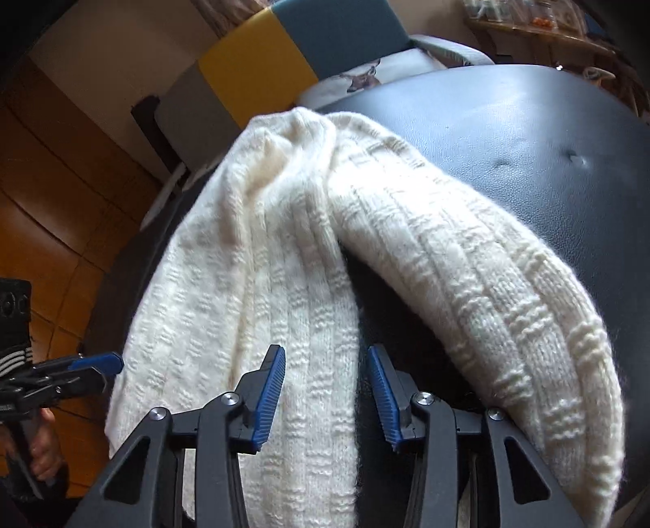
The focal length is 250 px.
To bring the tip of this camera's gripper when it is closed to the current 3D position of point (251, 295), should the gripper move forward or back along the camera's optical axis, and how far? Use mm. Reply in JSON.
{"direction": "forward", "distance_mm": 27}

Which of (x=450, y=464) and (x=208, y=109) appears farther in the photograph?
(x=208, y=109)

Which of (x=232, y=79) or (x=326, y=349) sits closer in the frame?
(x=326, y=349)

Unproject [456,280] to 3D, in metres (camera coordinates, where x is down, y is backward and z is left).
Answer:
(-0.002, -0.087, -0.051)

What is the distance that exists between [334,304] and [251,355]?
0.187ft

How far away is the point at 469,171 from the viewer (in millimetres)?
149

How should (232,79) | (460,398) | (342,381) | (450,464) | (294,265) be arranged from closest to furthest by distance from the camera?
(450,464) < (460,398) < (342,381) < (294,265) < (232,79)

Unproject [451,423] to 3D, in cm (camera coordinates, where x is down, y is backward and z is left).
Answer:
(4.2, -6.0, -3.9)

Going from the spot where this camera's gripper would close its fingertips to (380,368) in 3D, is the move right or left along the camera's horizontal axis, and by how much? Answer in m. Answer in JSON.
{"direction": "right", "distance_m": 0.022}

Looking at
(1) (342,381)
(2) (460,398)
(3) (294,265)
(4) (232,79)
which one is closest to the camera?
(2) (460,398)

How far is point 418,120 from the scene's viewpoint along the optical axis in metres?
0.21

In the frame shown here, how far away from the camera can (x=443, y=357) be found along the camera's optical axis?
0.335ft

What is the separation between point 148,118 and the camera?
2.786 feet

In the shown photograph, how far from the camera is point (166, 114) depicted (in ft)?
2.68

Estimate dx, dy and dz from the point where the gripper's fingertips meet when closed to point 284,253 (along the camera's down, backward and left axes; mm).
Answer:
(-56, -27, 25)

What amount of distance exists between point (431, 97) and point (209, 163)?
1.06 metres

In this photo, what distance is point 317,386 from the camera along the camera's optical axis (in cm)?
11.5

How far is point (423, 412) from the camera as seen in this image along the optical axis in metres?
0.07

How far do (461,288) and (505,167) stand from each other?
131 millimetres

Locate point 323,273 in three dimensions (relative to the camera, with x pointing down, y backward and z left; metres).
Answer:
(-0.006, -0.140, 0.000)

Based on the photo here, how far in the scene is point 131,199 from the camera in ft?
4.02

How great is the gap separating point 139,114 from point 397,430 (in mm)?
1577

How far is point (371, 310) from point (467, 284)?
0.05 metres

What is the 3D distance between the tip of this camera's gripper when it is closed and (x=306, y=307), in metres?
0.03

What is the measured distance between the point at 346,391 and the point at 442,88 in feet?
1.23

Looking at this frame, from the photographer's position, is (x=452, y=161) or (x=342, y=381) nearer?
(x=342, y=381)

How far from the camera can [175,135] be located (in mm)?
887
